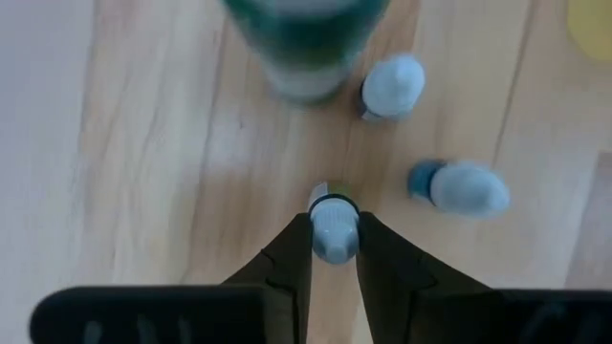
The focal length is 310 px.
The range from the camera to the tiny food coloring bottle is 0.09m.
